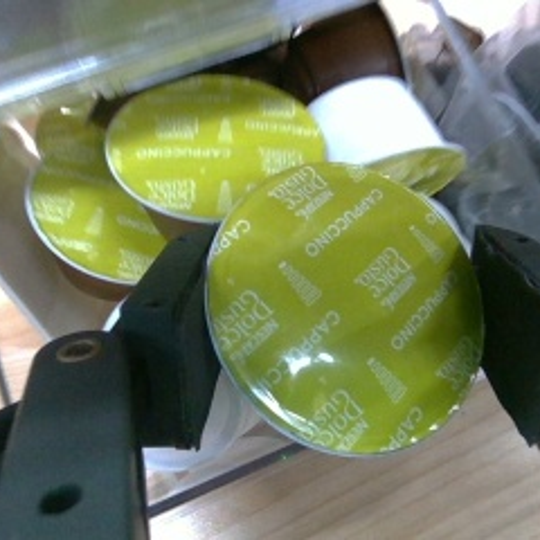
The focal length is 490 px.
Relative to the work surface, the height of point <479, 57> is 0.09 meters.
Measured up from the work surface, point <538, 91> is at 0.07 meters.
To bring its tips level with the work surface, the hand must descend 0.10 meters.
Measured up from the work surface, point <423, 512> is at 0.00 meters.
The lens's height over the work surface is 0.18 meters.
